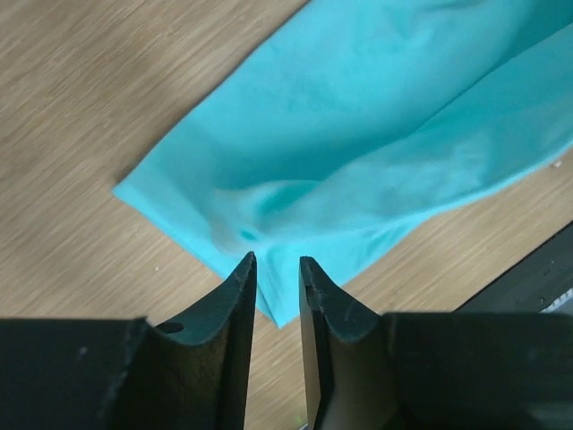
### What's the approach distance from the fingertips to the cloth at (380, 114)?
17.8 cm

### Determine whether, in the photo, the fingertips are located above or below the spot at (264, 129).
Below

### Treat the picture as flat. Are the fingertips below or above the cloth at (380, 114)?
Below

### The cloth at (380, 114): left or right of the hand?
Right

